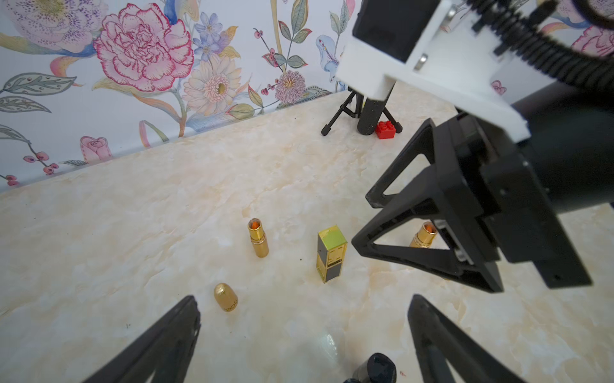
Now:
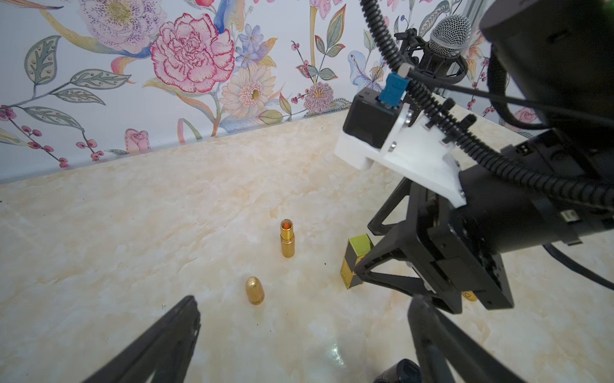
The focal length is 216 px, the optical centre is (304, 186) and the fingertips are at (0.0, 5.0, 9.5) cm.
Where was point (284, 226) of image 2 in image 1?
[252, 226]
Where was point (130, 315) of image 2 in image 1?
[91, 339]
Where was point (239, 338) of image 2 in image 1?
[211, 349]
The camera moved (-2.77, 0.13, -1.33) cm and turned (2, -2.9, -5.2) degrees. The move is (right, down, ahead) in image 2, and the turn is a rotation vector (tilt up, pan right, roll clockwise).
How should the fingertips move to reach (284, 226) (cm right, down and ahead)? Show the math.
Match in image 1: (252, 226)
Lens distortion: small
With the camera's turn undone = (252, 226) rotated by (-2, 2.9, 5.2) degrees = (259, 229)
Shift in x = 259 − 284 = -25 px
Pixels from centre = 259 − 304 = -45 px
Depth = (focal length × move right − pixels from centre × move ahead) / shift = (216 × (-2.77) − (-45) × (-1.33)) / (-25) = (-598.32 − 59.85) / (-25) = -658.17 / (-25) = 26.3 cm
Right of the camera ≈ -2.4 cm
Down from the camera ≈ 4.5 cm
Offset = (right, down, depth) − fingertips = (-2.4, 4.5, 26.3) − (0.0, 5.0, 9.5) = (-2.4, -0.5, 16.8) cm
Between the fingers? no
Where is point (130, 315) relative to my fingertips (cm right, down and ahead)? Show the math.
Match in image 1: (91, 339)
Lens distortion: small
With the camera's turn undone = (91, 339) rotated by (-2, 2.9, 5.2) degrees = (94, 324)
Shift in x = 94 − 130 = -36 px
Pixels from centre = 94 − 304 = -210 px
Depth = (focal length × move right − pixels from centre × move ahead) / shift = (216 × (-2.77) − (-210) × (-1.33)) / (-36) = (-598.32 − 279.3) / (-36) = -877.62 / (-36) = 24.4 cm
Right of the camera ≈ -19.7 cm
Down from the camera ≈ 13.7 cm
Offset = (right, down, depth) − fingertips = (-19.7, 13.7, 24.4) − (0.0, 5.0, 9.5) = (-19.7, 8.7, 14.9) cm
Between the fingers? no
